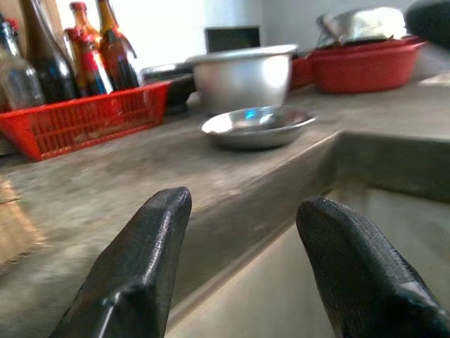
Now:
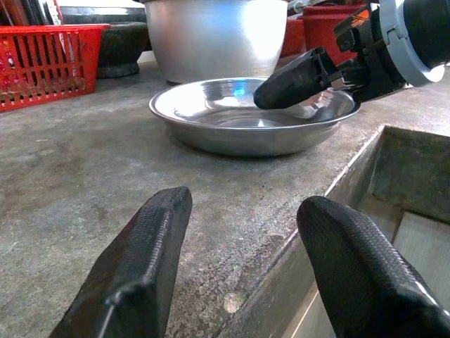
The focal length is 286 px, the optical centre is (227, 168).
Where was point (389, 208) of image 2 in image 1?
[356, 185]
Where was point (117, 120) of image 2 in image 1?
[179, 139]
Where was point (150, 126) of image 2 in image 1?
[198, 140]
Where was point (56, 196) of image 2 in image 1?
[158, 170]
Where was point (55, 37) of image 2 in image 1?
[140, 94]
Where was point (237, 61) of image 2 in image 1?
[254, 97]
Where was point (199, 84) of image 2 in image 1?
[229, 113]
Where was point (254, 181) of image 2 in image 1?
[252, 159]
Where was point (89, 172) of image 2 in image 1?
[171, 161]
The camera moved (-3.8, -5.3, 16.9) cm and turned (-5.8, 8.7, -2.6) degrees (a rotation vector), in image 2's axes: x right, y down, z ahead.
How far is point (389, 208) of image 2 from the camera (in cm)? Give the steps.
Match in image 1: (356, 185)
Lens distortion: small
Without the rotation = (356, 185) rotated by (5.8, -8.7, 2.6) degrees = (306, 160)
Shift in x = 306 - 389 = -83 px
Pixels from centre = 306 - 227 = 79 px
Depth = (focal length × move right - pixels from centre × move ahead) / shift = (286 × (-3.8) - 79 × 16.9) / (-83) = (-1086.8 - 1335.1) / (-83) = -2421.9 / (-83) = 29.2 cm
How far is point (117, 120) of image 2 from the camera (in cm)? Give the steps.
Match in image 1: (179, 139)
Lens distortion: small
Without the rotation = (179, 139) rotated by (5.8, -8.7, 2.6) degrees = (134, 104)
Shift in x = 134 - 117 = 17 px
Pixels from centre = 134 - 227 = -93 px
Depth = (focal length × move right - pixels from centre × move ahead) / shift = (286 × (-3.8) - (-93) × 16.9) / 17 = (-1086.8 - (-1571.7)) / 17 = 484.9 / 17 = 28.5 cm
